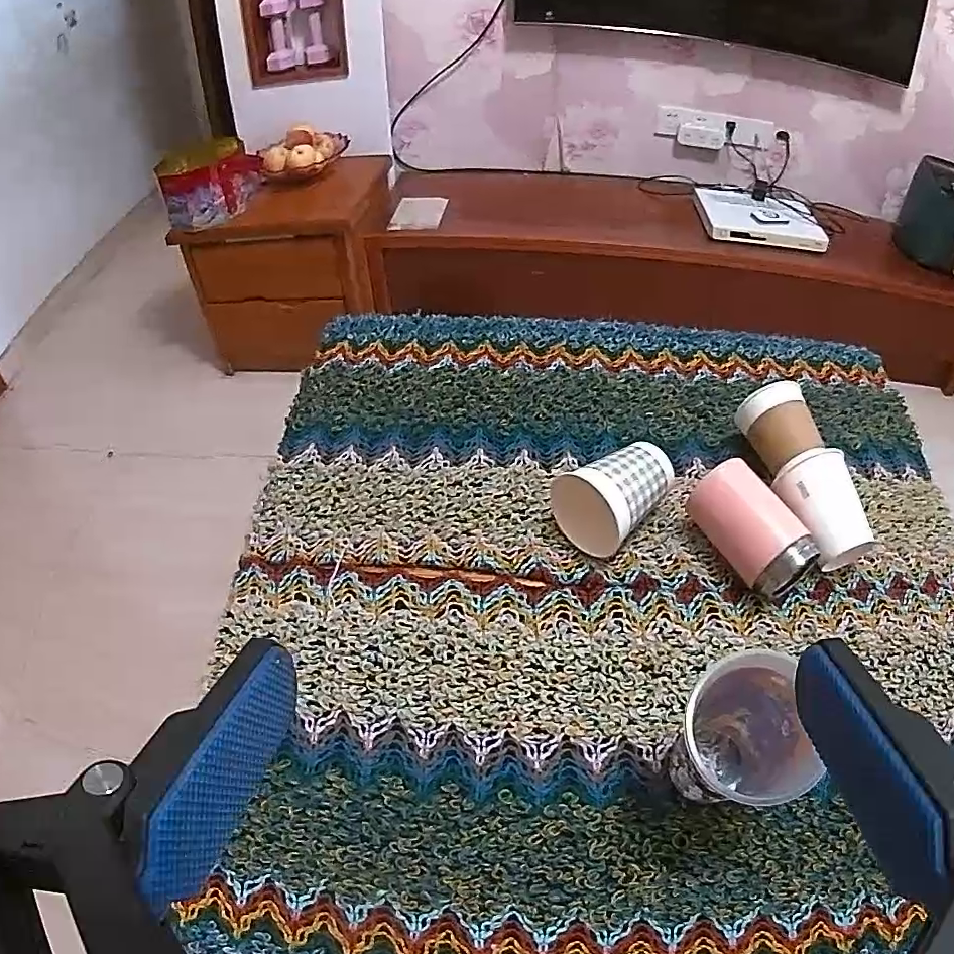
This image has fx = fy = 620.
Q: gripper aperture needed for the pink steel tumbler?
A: 6.4 cm
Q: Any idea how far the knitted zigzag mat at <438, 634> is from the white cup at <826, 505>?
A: 32.2 cm
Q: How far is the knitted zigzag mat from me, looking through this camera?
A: 44.7 cm
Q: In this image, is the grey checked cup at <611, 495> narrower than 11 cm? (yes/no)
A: Yes
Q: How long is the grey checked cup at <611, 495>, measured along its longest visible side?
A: 10.2 cm
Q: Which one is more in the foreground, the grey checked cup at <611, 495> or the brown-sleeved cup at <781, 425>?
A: The grey checked cup
